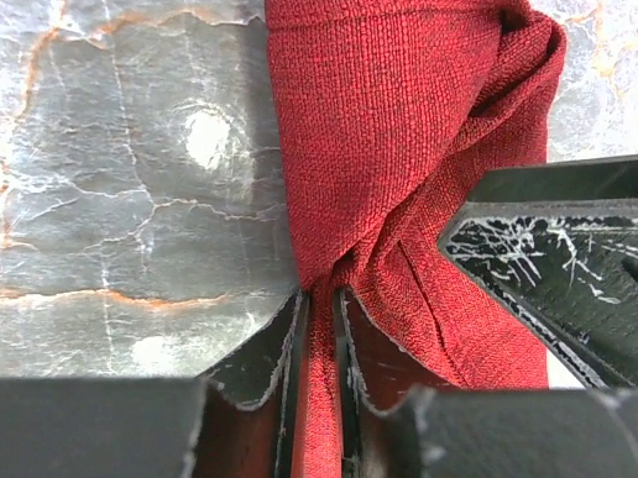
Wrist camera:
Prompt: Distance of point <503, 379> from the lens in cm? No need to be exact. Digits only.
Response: 19

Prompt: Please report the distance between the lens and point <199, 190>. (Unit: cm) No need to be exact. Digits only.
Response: 13

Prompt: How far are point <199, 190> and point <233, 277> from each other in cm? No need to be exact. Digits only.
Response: 3

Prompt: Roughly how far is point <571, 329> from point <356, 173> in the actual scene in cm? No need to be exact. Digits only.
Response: 6

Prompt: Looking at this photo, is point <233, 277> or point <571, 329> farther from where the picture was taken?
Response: point <233, 277>

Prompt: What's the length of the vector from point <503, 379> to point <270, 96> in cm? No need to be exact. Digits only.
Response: 14

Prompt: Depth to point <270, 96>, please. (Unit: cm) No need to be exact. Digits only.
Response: 13

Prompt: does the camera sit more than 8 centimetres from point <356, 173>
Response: yes

